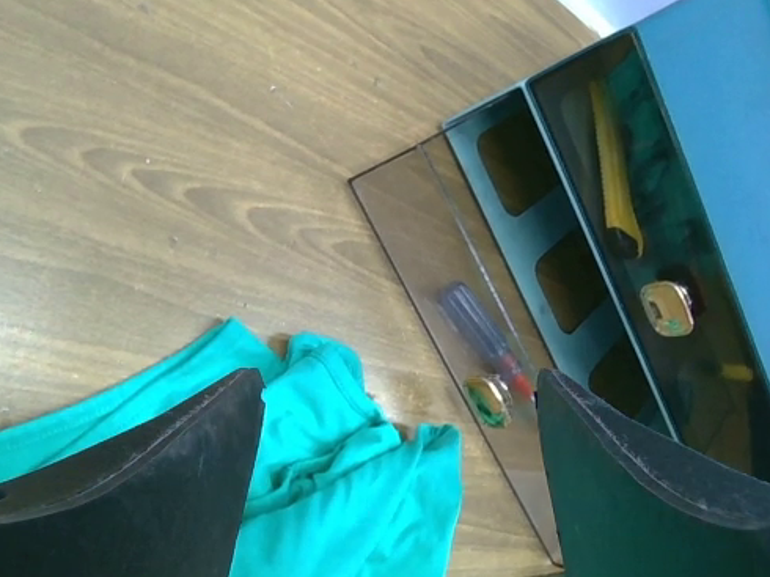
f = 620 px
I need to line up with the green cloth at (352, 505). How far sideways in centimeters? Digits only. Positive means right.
-2.8
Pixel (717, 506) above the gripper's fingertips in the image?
no
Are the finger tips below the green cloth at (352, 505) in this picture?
no
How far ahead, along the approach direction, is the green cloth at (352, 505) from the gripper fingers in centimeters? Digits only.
3.8
